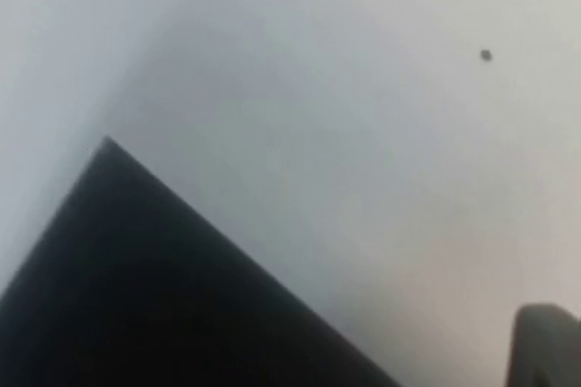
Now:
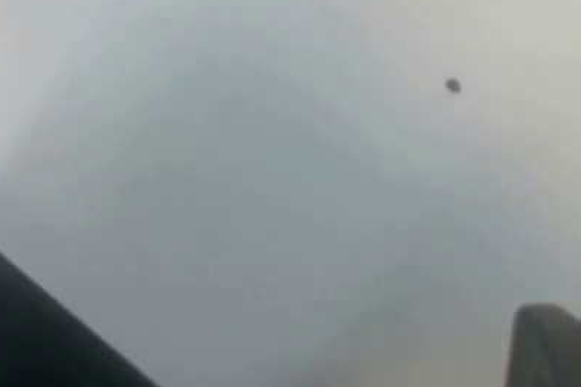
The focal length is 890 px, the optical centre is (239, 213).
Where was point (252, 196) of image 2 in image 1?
[323, 143]
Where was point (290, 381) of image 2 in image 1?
[349, 288]
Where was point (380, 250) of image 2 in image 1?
[425, 190]
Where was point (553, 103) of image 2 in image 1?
[569, 81]
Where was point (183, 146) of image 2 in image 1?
[267, 100]
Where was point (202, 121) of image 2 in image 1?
[284, 80]
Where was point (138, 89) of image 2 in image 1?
[232, 51]
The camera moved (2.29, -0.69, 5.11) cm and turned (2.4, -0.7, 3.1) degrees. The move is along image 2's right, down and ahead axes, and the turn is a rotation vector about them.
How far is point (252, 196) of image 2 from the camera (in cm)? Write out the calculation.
Same point in image 1: (323, 143)
Lens distortion: small
Without the rotation = (323, 143) rotated by (-2.4, 0.7, -3.1) degrees = (331, 176)
Shift in x = 331 − 252 = 79 px
Pixels from centre = 331 − 239 = 92 px
Depth = (focal length × move right − pixels from centre × move ahead) ÷ shift = (890 × 2.29 − 92 × 5.11) ÷ 79 = (2038.1 − 470.12) ÷ 79 = 1567.98 ÷ 79 = 19.8 cm
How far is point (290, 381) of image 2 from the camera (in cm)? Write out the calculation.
Same point in image 1: (349, 288)
Lens distortion: small
Without the rotation = (349, 288) rotated by (-2.4, 0.7, -3.1) degrees = (365, 319)
Shift in x = 365 − 290 = 75 px
Pixels from centre = 365 − 239 = 126 px
Depth = (focal length × move right − pixels from centre × move ahead) ÷ shift = (890 × 2.29 − 126 × 5.11) ÷ 75 = (2038.1 − 643.86) ÷ 75 = 1394.24 ÷ 75 = 18.6 cm
